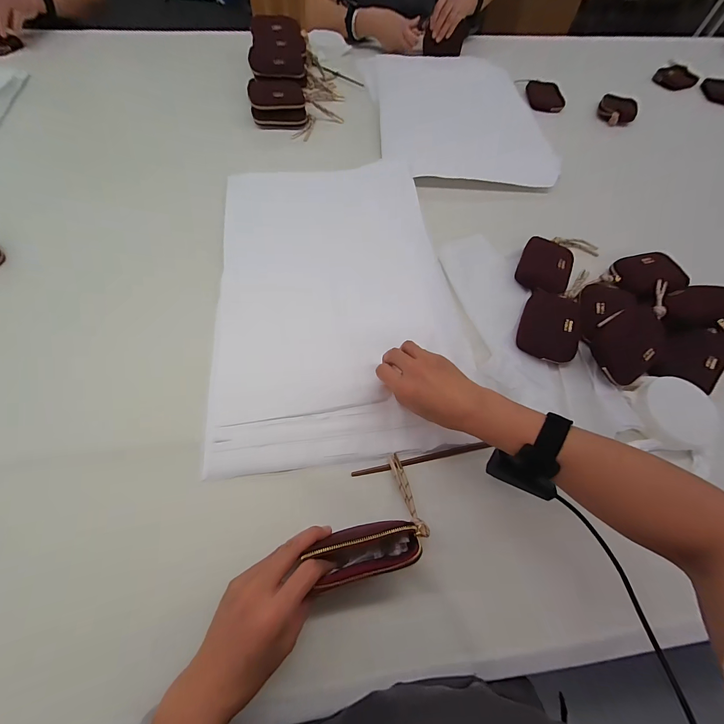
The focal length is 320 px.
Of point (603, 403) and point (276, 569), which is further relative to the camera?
point (603, 403)

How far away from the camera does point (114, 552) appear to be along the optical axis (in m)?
0.429

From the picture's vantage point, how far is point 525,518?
37.6 cm

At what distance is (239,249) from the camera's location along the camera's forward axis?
554 millimetres

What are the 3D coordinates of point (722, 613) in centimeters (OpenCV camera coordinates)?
(26.6, 18.5, 23.9)

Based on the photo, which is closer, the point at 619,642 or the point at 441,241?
the point at 619,642

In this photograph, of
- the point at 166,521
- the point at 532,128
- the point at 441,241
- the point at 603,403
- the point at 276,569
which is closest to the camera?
the point at 276,569

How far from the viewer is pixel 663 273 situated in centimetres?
54.3

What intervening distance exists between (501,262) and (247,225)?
0.451 metres

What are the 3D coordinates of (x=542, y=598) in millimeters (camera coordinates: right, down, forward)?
(194, 254, 348)

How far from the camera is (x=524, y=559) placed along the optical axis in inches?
14.38

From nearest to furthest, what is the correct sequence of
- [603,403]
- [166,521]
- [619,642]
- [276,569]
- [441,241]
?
1. [276,569]
2. [619,642]
3. [603,403]
4. [166,521]
5. [441,241]

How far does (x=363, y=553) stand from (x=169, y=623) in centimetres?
33.6

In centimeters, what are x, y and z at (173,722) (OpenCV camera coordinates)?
(-14.1, 26.8, 24.1)

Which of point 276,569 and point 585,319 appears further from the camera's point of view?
point 585,319

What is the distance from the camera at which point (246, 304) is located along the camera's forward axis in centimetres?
51.9

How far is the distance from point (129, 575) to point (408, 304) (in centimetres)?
55.3

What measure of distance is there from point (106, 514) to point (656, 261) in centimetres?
94.5

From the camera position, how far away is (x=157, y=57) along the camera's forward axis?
2.858ft

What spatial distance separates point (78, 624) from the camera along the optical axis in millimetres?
388

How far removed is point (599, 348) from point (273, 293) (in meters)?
0.506

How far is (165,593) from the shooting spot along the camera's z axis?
45.4cm

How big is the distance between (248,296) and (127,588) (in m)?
0.437
